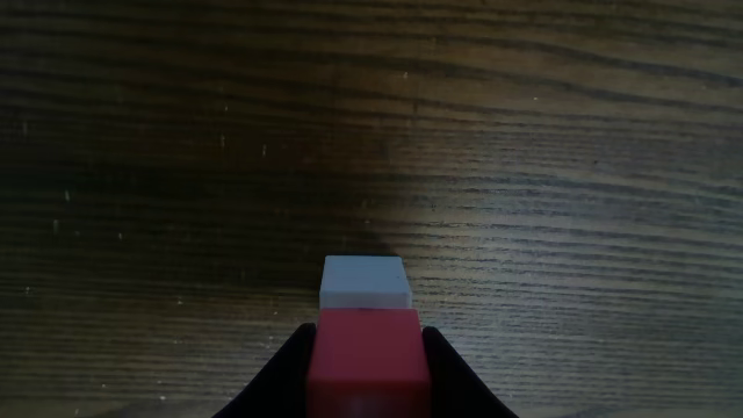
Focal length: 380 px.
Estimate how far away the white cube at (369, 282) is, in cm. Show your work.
Physical size ~ 2.5 cm
Edge pixels: (322, 282), (406, 282)
Apparent size = 406 - 322 = 84 px
Distance from the camera = focal length * physical size / apparent size = 380 * 2.5 / 84 = 11.3 cm
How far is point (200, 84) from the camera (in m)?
0.114
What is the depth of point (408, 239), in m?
0.129
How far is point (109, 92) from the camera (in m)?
0.113
